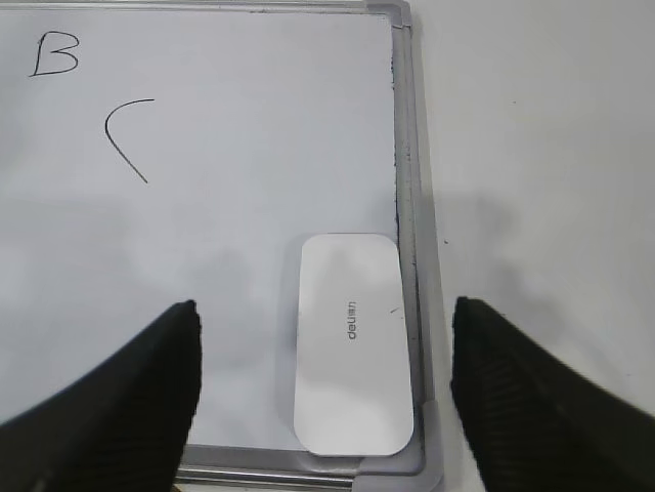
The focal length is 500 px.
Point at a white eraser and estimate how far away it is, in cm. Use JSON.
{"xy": [353, 410], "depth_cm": 25.5}
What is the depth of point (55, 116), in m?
0.422
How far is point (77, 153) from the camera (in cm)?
39.8
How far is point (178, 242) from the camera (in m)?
0.350
